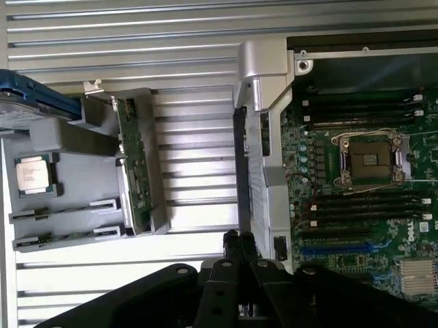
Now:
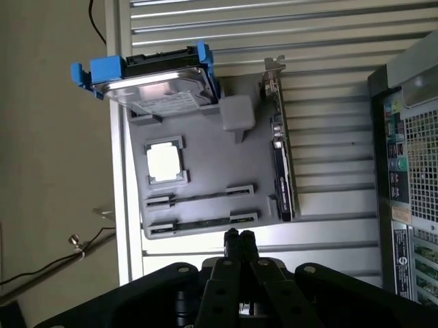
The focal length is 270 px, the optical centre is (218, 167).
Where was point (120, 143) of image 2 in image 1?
out of view
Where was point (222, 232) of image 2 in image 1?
[95, 244]
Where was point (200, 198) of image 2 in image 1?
[70, 211]
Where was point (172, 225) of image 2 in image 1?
[38, 238]
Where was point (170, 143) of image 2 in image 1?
[40, 157]
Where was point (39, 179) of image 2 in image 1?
out of view
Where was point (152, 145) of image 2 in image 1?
[22, 159]
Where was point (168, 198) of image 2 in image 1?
[33, 211]
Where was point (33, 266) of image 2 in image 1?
out of view
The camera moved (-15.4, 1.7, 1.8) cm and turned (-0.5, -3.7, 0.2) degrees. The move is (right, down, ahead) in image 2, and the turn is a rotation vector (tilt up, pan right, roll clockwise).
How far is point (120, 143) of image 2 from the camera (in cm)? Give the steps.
Match in image 1: out of view, so can't triangulate
Depth ~ 38.4 cm
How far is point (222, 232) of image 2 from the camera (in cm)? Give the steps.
Match in image 1: (95, 244)
Lens distortion: small
With the camera's turn undone = (95, 244) rotated by (0.5, 3.7, -0.2) degrees = (116, 240)
Shift in x = 116 - 222 = -106 px
Pixels from centre = 116 - 218 = -102 px
Depth = (focal length * move right - pixels from centre * move ahead) / shift = (270 * (-15.4) - (-102) * 1.8) / (-106) = (-4158 - (-183.6)) / (-106) = -3974.4 / (-106) = 37.5 cm
